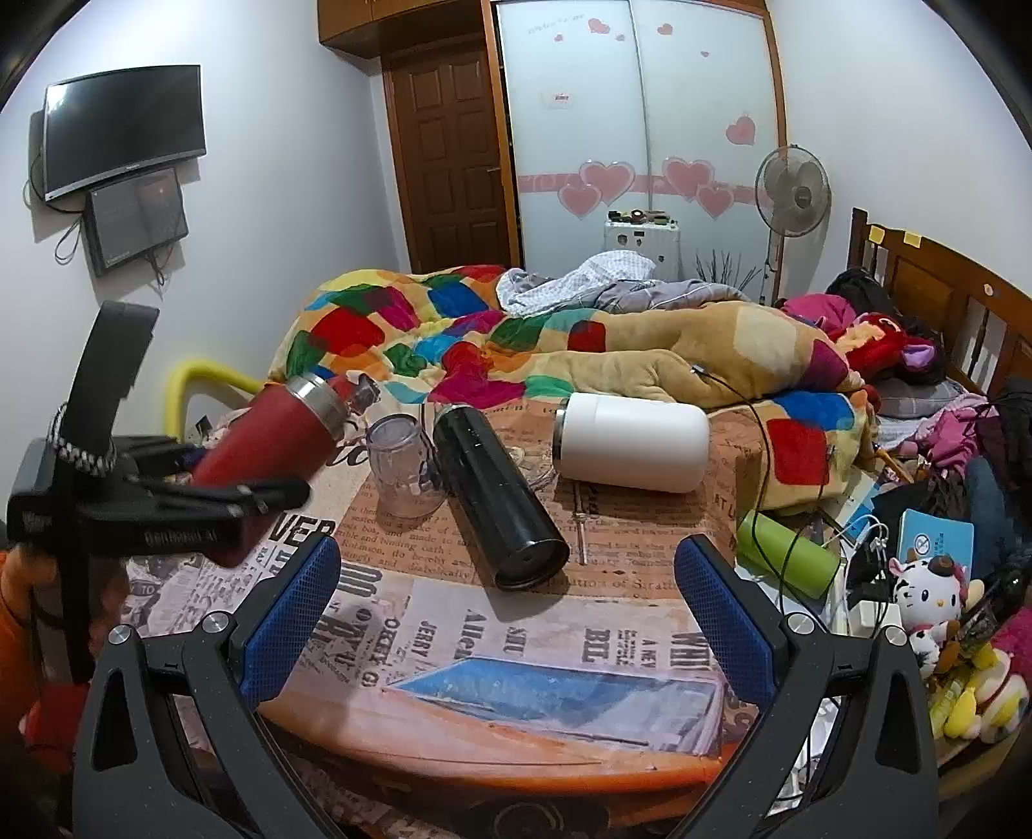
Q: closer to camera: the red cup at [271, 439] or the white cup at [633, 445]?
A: The red cup.
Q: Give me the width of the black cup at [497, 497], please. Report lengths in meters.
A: 0.059 metres.
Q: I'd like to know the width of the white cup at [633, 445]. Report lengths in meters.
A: 0.080 metres.
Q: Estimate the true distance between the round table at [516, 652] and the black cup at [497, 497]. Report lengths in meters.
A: 0.122 metres.
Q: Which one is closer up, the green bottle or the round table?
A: The round table.
